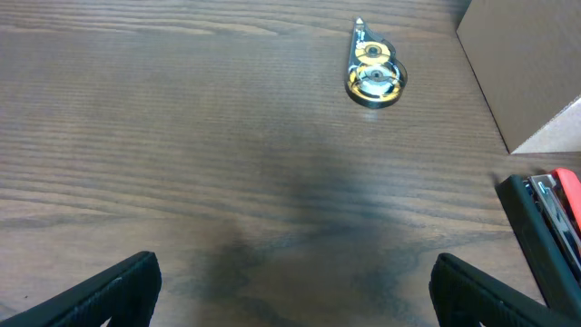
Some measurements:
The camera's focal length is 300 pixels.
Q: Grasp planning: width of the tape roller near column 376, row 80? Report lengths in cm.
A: approximately 4.5 centimeters
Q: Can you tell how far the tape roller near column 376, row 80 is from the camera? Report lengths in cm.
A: approximately 22.7 centimeters
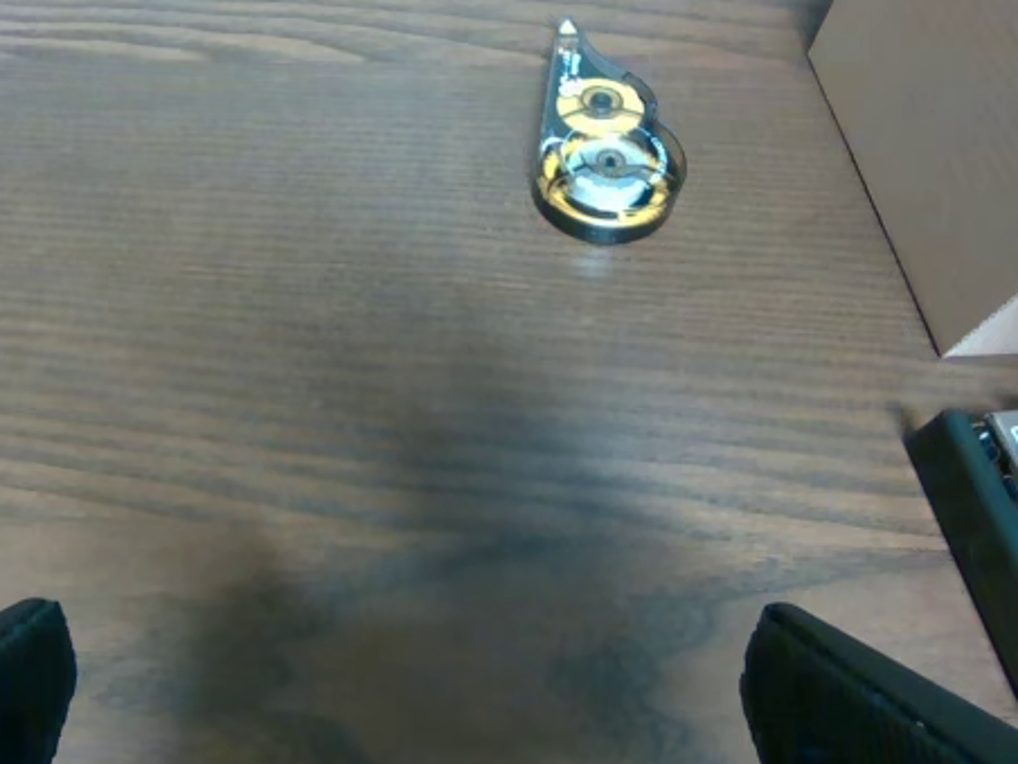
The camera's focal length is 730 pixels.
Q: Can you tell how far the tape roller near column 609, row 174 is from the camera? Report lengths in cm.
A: approximately 22.7 centimeters
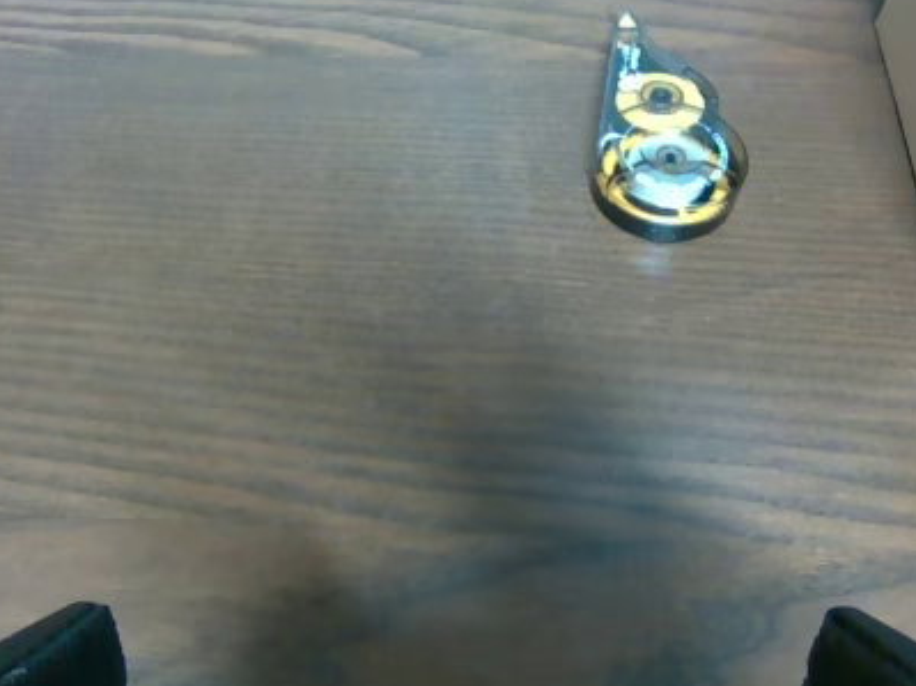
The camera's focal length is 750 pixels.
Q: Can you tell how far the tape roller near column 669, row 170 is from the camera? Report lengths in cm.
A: approximately 22.7 centimeters
